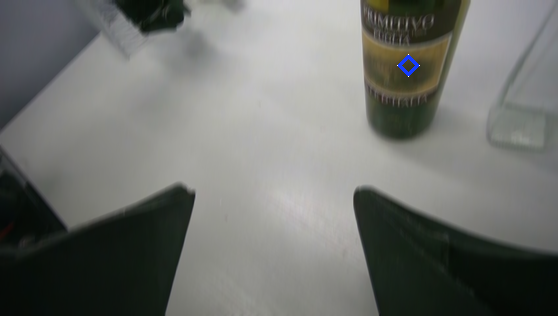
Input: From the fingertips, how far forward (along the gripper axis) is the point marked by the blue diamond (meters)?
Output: 0.112 meters.
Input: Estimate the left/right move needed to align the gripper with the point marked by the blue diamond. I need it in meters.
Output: Probably 0.103 meters to the right.
